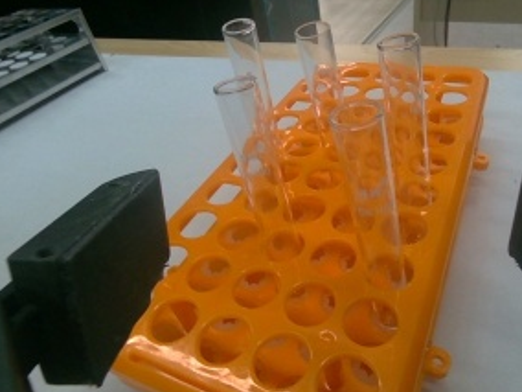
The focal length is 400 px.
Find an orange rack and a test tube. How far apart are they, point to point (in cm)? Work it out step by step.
Orange rack: at (269, 334), depth: about 13.7 cm
Test tube: at (357, 126), depth: about 12.2 cm
Offset across the image: about 7.4 cm
Depth offset = 13.7 - 12.2 = 1.5 cm
Straight-line distance = sqrt(offset across the image^2 + depth offset^2) = sqrt(7.4^2 + 1.5^2) = 7.6 cm
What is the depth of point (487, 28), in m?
1.570
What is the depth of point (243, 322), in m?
0.142
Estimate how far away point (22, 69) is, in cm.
41.2
